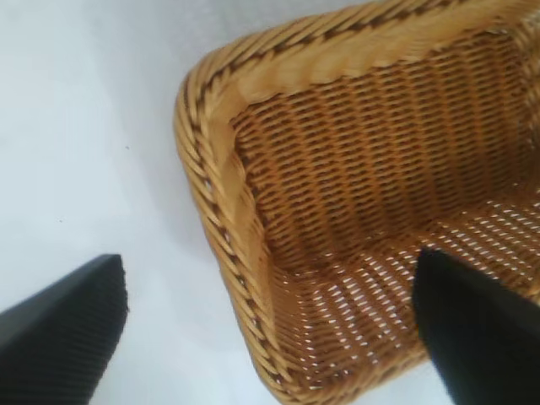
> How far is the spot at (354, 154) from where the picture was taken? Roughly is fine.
11 inches
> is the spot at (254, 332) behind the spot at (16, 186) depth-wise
No
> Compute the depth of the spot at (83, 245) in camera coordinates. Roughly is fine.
10 inches
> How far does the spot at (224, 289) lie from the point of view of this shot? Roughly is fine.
12 inches
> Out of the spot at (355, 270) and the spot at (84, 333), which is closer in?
The spot at (84, 333)
